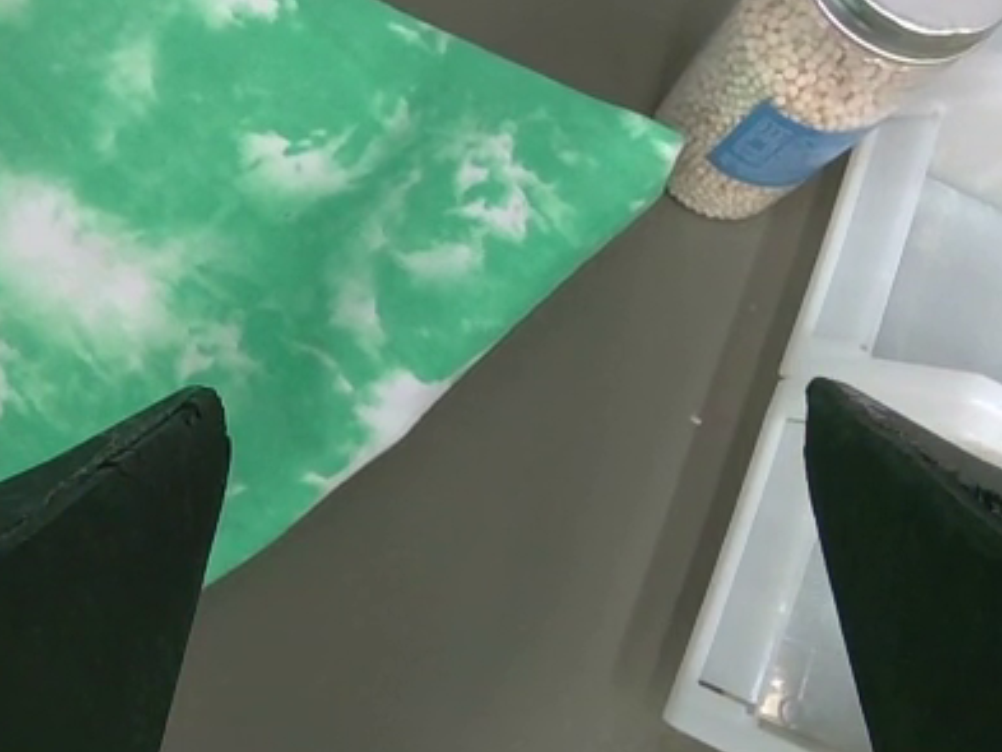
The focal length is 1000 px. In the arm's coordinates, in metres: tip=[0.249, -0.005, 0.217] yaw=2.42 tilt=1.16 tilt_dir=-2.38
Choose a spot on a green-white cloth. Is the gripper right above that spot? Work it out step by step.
Green-white cloth: at (47, 149)
Where the gripper would land: (406, 499)
Gap right in the picture ≈ -0.121 m
Gap up in the picture ≈ 0.107 m
Picture right, in the arm's axes = (cos(yaw), sin(yaw)) = (cos(2.42), sin(2.42)) = (-0.751, 0.661)
Picture up, in the arm's axes = (-sin(yaw), cos(yaw)) = (-0.661, -0.751)
Move = gap right × picture right + gap up × picture up = -0.121 × (-0.751, 0.661) + 0.107 × (-0.661, -0.751) = (0.020, -0.160) m
New position = tip + move = (0.249, -0.005) + (0.020, -0.160) = (0.269, -0.165) m
Length of the move = √(0.020² + (-0.160)²) = 0.161 m
Lined up (within 0.02 m)? 0.161 ≥ 0.02, so no
